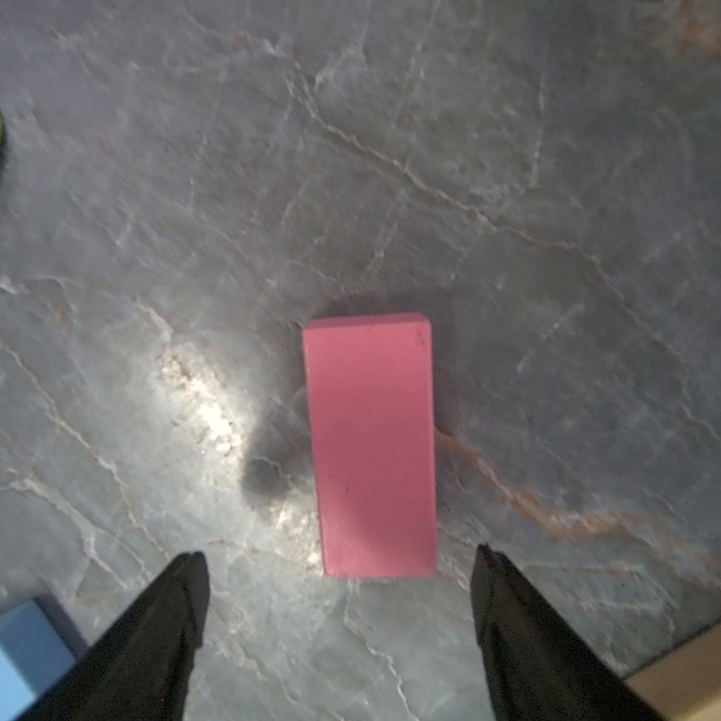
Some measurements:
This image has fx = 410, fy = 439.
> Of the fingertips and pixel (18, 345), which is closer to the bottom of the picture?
The fingertips are nearer the bottom of the picture than pixel (18, 345).
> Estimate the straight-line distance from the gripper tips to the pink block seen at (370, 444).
I estimate 3.2 centimeters.
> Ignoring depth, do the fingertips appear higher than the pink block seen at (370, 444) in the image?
No.
